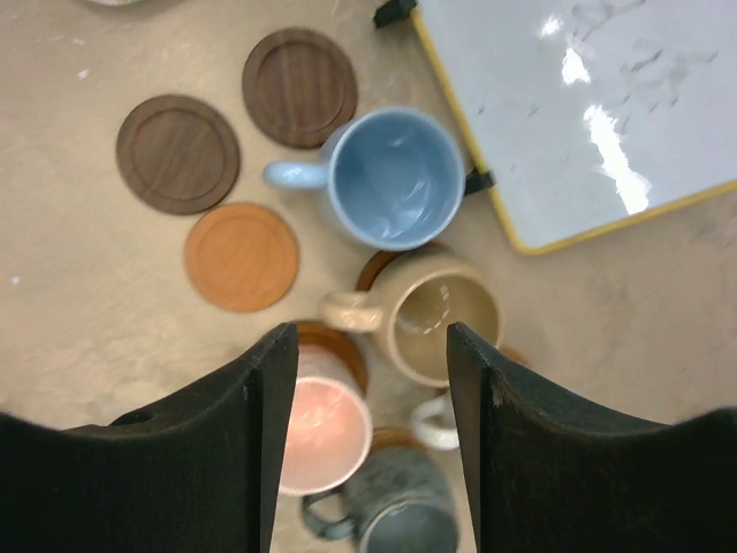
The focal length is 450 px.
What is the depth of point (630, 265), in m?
0.450
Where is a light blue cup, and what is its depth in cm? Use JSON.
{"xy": [387, 175], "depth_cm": 37.8}
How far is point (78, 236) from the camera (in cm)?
34.8
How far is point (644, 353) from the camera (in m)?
0.473
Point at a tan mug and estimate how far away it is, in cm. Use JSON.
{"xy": [408, 322], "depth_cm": 39.7}
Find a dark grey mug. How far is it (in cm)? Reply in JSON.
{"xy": [397, 498], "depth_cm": 34.0}
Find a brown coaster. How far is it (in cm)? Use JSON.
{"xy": [177, 150], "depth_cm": 34.5}
